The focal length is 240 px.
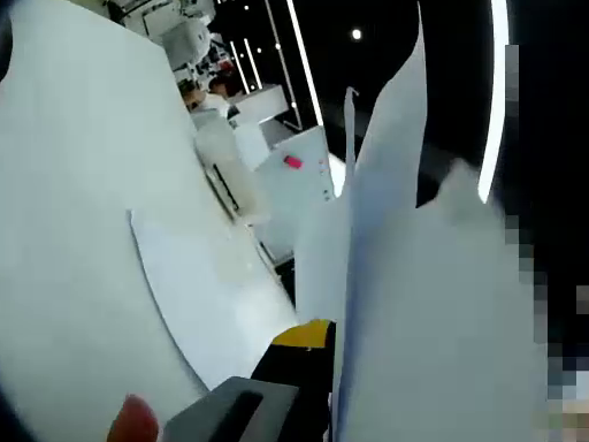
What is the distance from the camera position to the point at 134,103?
0.295 meters

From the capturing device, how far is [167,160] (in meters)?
0.401

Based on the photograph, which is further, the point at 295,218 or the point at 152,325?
the point at 295,218

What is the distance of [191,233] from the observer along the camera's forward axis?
1.236ft

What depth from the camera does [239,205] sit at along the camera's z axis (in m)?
1.003

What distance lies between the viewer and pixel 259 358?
34.5 centimetres

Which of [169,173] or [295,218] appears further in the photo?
[295,218]

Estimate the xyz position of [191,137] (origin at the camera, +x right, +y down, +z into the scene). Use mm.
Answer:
(-376, -288, 779)

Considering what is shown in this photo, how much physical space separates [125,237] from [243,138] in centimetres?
98.7

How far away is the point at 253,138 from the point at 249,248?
52.1 cm

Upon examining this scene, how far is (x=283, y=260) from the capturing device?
1.799 meters

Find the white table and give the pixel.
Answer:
[55,256]

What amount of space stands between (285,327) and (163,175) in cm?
59.0

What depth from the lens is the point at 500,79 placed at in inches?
39.62

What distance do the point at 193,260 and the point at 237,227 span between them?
2.046ft

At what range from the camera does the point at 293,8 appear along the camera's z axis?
2.918 metres

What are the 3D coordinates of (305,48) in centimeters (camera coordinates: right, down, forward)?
(8.3, -294.9, 344.2)

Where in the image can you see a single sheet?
(213, 290)

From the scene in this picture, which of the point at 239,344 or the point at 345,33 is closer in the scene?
the point at 239,344
